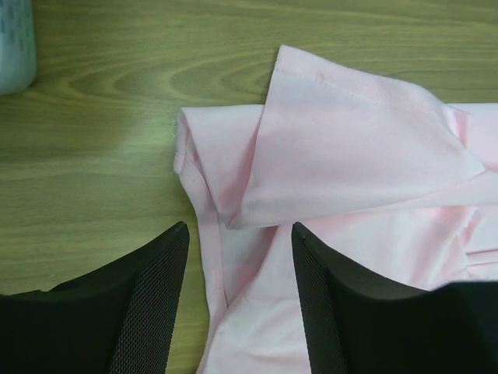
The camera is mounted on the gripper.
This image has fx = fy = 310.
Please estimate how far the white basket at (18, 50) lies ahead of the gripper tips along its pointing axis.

66mm

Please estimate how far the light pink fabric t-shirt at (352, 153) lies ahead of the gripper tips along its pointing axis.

77mm

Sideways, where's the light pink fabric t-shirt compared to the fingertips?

78mm to the right

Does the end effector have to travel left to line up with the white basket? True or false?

True

